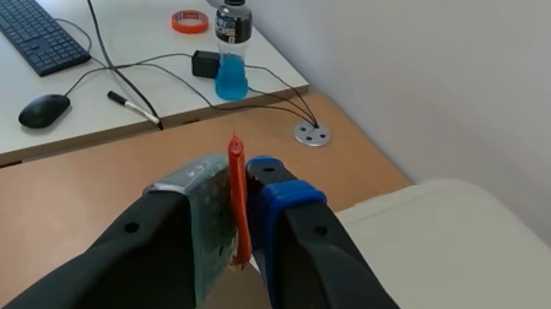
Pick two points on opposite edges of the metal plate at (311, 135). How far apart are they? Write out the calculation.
Actual size ≈ 7.3 cm
Opposite edges: (293, 132), (330, 136)
Apparent size = √((330 - 293)² + (136 - 132)²) = 37 px
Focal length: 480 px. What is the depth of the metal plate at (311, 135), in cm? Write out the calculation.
Depth = focal length · actual size / apparent size = 480 · 7.3 / 37 = 94.7 cm
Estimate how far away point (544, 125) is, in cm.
63.4
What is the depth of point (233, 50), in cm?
94.2
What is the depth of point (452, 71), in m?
0.741
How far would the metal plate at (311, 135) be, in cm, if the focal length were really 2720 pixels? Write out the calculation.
Depth = focal length · actual size / apparent size = 2720 · 7.3 / 37 = 536.6 cm
